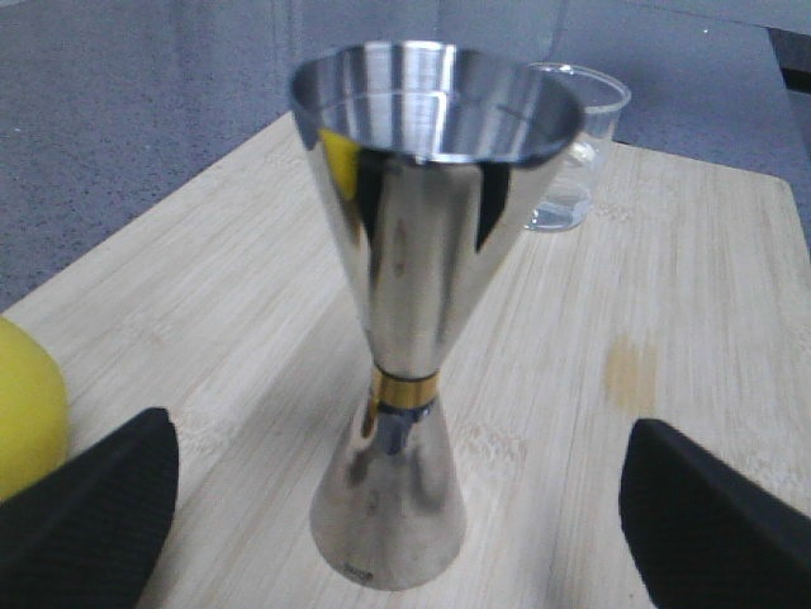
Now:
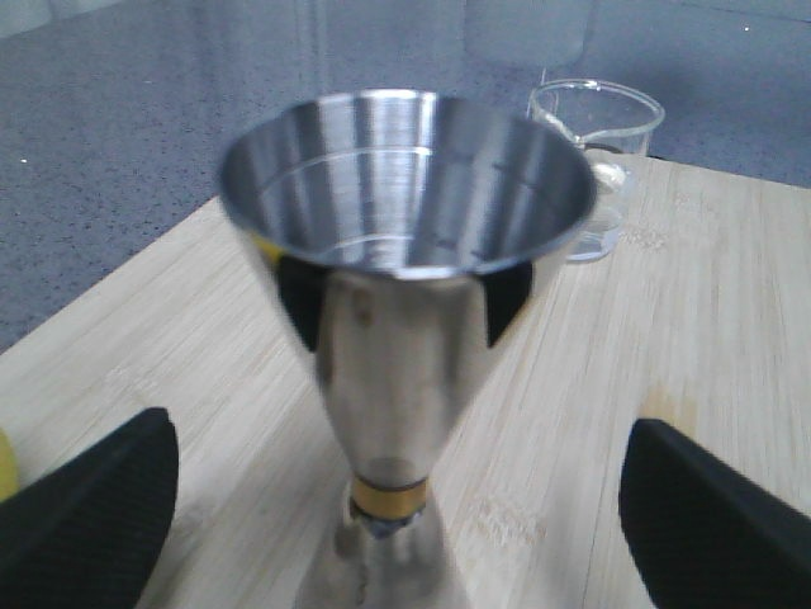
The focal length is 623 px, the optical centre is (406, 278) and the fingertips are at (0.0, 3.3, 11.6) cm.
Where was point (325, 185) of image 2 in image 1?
[366, 118]
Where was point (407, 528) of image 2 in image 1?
[417, 424]
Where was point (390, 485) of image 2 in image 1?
[408, 375]
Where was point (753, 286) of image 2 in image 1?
[707, 253]
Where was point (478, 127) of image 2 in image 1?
[488, 74]
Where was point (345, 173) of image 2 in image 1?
[382, 110]
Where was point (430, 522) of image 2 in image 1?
[436, 420]
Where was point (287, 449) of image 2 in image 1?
[296, 383]
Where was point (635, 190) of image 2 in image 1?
[603, 170]
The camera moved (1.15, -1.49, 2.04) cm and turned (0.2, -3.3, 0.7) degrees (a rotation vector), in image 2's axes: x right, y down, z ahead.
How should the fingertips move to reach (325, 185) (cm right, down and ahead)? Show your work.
Match in image 1: (366, 118)
Lens distortion: small
With the camera's turn undone = (366, 118) rotated by (-0.2, 3.3, -0.7) degrees = (400, 121)
Shift in x = 400 - 325 = 75 px
Pixels from centre = 400 - 406 = -6 px
Depth = (focal length · move right - pixels from centre · move ahead) / shift = (623 · 1.15 - (-6) · 2.04) / 75 = (716.45 - (-12.24)) / 75 = 728.69 / 75 = 9.7 cm
Right of the camera = (x - centre x) · depth / focal length = (325 - 406) · 9.7 / 623 = -1.3 cm
Down from the camera = (y - centre y) · depth / focal length = (185 - 278) · 9.7 / 623 = -1.4 cm
From the fingertips = (right, down, depth) - fingertips = (-1.3, -1.4, 9.7) - (0.0, 3.3, 11.6) = (-1.3, -4.7, -1.9) cm
Would the fingertips close on that exact spot? no
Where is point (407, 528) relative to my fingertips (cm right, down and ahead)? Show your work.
Match in image 1: (417, 424)
Lens distortion: small
With the camera's turn undone = (417, 424) rotated by (-0.2, 3.3, -0.7) degrees = (455, 426)
Shift in y = 426 - 528 = -102 px
Pixels from centre = 426 - 278 = 148 px
Depth = (focal length · move down - pixels from centre · move ahead) / shift = (623 · (-1.49) - 148 · 2.04) / (-102) = (-928.27 - 301.92) / (-102) = -1230.19 / (-102) = 12.1 cm
Right of the camera = (x - centre x) · depth / focal length = (407 - 406) · 12.1 / 623 = 0.0 cm
Down from the camera = (y - centre y) · depth / focal length = (528 - 278) · 12.1 / 623 = 4.9 cm
From the fingertips = (right, down, depth) - fingertips = (0.0, 4.9, 12.1) - (0.0, 3.3, 11.6) = (0.0, 1.6, 0.5) cm
Would the fingertips close on that exact spot? maybe
